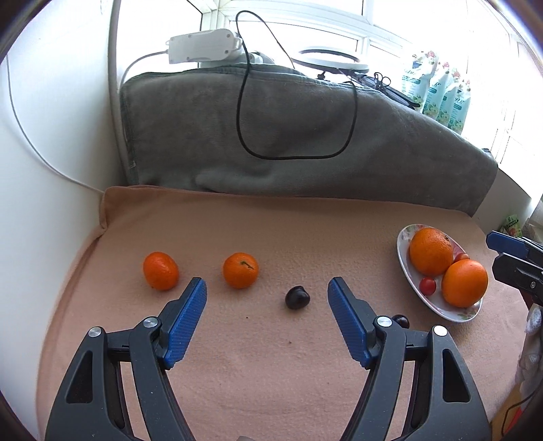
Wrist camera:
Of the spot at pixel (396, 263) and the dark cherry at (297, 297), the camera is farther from the spot at pixel (396, 263).
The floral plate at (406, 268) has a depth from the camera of 0.218 meters.
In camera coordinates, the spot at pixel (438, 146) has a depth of 0.259 meters.
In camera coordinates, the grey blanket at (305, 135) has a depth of 0.259 meters.
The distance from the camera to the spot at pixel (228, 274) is 0.202 meters.
